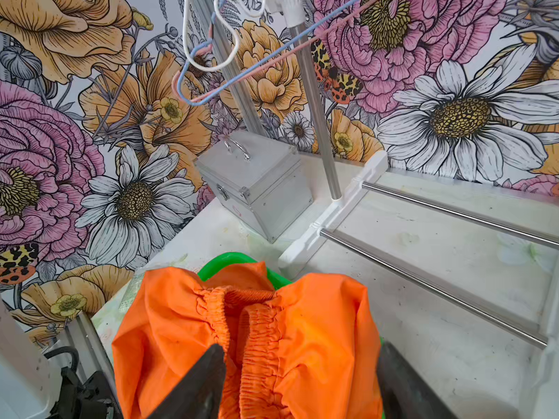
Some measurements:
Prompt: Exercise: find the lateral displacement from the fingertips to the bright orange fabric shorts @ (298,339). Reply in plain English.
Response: For the fingers to line up with the bright orange fabric shorts, the hand should shift 0.004 metres left.

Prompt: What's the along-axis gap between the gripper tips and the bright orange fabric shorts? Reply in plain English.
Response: Projected onto the approach axis, the distance from the fingertips to the bright orange fabric shorts comes to 0.130 metres.

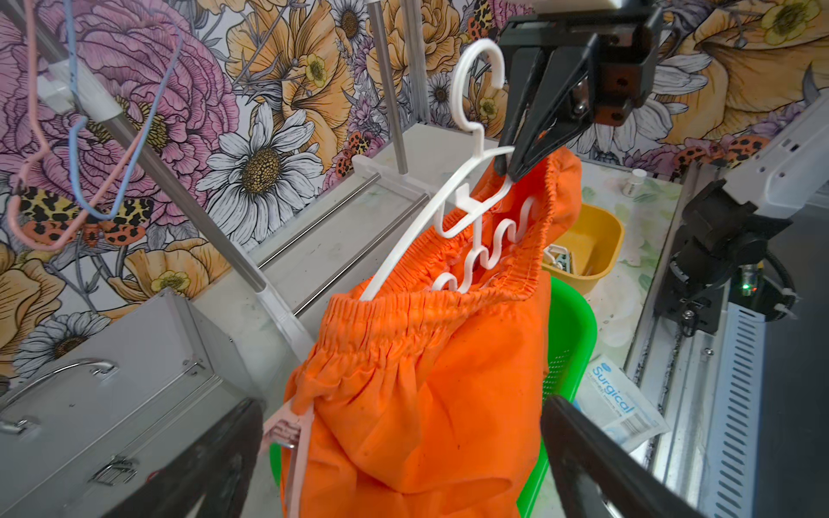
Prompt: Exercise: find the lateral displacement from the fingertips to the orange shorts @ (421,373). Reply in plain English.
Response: For the fingers to line up with the orange shorts, the hand should shift 0.011 metres right.

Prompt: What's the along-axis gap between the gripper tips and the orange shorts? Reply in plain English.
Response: Projected onto the approach axis, the distance from the fingertips to the orange shorts comes to 0.081 metres.

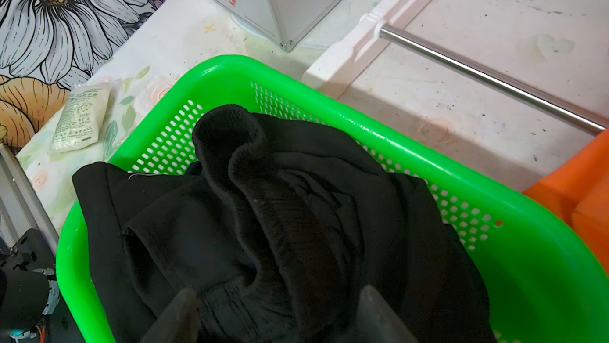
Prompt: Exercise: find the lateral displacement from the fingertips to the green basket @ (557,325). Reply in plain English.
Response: For the fingers to line up with the green basket, the hand should shift 0.164 metres right.

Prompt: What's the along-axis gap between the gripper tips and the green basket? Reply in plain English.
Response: Projected onto the approach axis, the distance from the fingertips to the green basket comes to 0.047 metres.

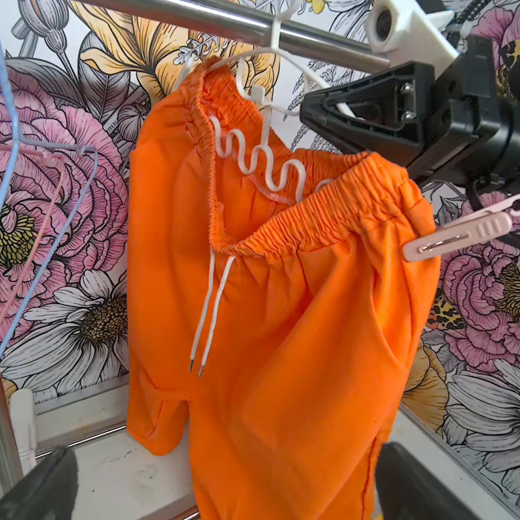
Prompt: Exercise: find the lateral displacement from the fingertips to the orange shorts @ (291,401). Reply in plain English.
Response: For the fingers to line up with the orange shorts, the hand should shift 0.050 metres right.

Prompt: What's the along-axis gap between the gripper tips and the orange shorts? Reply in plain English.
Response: Projected onto the approach axis, the distance from the fingertips to the orange shorts comes to 0.148 metres.

